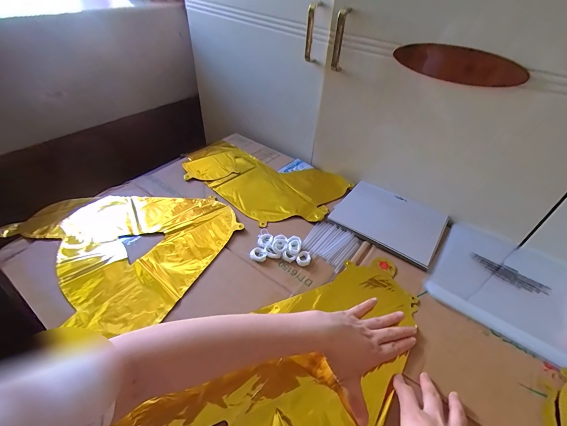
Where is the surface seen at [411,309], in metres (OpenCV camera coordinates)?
(0.197, 0.147, 0.443)

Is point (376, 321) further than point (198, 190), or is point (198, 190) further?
point (198, 190)

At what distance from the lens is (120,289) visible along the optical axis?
17.12 inches

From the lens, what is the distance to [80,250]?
0.49m

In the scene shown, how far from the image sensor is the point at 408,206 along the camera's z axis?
0.62m

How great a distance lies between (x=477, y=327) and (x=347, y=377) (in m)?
0.23

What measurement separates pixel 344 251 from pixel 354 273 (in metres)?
0.05

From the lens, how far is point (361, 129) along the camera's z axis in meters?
0.66

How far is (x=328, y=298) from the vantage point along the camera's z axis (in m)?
0.44

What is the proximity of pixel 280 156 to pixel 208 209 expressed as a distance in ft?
0.92

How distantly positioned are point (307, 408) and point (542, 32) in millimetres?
1395

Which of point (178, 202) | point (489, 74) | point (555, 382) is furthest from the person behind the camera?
point (178, 202)

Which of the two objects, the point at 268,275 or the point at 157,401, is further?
the point at 268,275

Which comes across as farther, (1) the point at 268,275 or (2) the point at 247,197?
(2) the point at 247,197

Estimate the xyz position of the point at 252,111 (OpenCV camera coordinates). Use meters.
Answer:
(-0.141, -0.460, 1.304)

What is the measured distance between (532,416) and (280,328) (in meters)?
0.32

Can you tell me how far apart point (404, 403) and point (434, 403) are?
3.1cm

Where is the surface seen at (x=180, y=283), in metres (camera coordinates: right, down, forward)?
(-0.160, 0.109, 0.449)

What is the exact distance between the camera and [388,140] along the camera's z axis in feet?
2.12

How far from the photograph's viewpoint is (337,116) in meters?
0.66

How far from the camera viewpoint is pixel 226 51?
1026 millimetres

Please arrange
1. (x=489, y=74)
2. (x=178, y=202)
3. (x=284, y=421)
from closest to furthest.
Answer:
1. (x=284, y=421)
2. (x=489, y=74)
3. (x=178, y=202)

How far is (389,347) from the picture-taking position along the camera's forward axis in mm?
380
